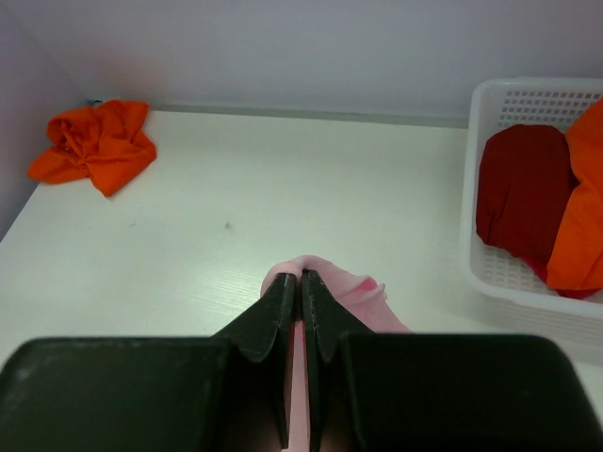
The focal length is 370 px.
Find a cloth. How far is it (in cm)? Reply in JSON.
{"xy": [101, 145], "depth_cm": 75.5}
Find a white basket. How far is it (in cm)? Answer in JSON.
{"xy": [503, 104], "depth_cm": 57.1}
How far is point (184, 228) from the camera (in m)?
0.669
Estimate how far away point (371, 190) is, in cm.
62.9
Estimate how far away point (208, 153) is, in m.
0.745
